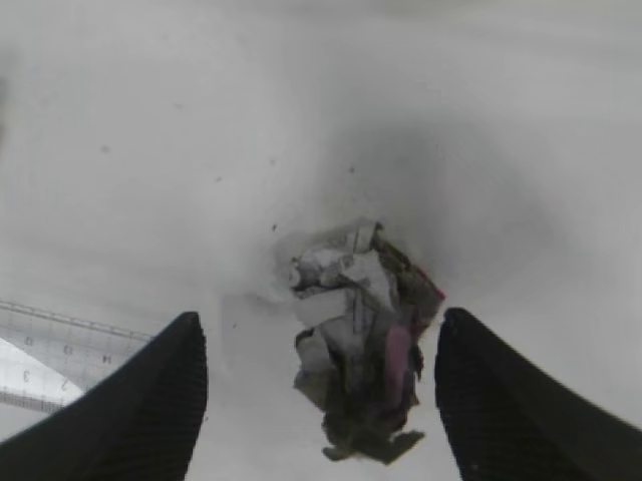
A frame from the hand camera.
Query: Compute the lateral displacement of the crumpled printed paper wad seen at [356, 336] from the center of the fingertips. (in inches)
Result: 0.3 right
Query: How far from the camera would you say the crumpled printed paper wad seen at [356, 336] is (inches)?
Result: 4.1
